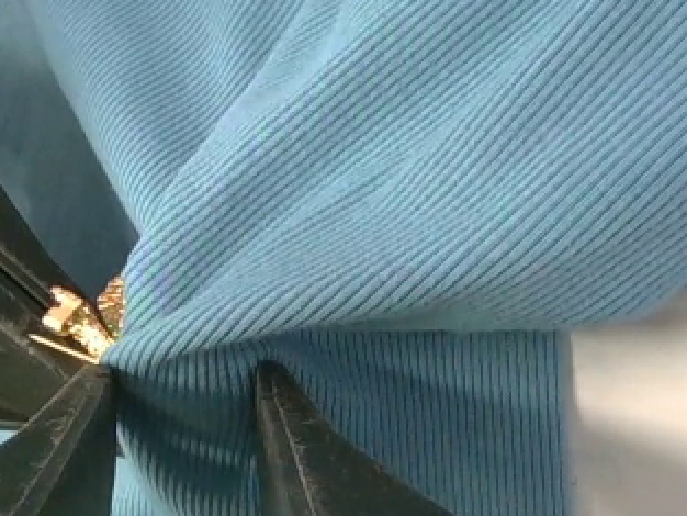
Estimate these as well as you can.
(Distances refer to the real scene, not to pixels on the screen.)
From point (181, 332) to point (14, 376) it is 2 in.
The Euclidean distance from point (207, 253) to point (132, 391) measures 1 in.
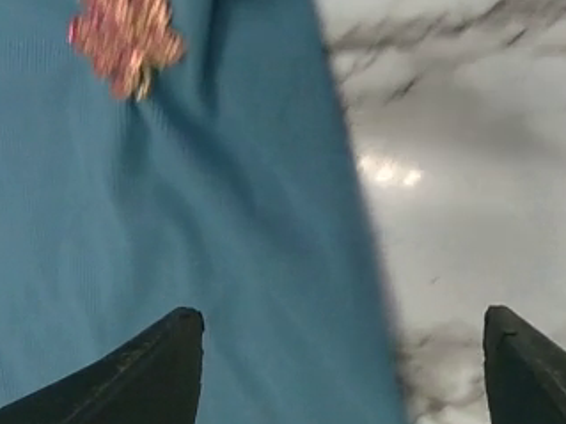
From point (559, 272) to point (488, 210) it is 1 in.
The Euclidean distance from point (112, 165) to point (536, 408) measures 7 in.
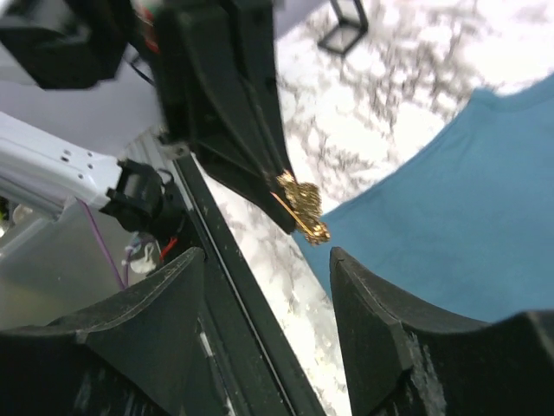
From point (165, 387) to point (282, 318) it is 14 in.
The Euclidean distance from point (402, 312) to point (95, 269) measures 26 in.
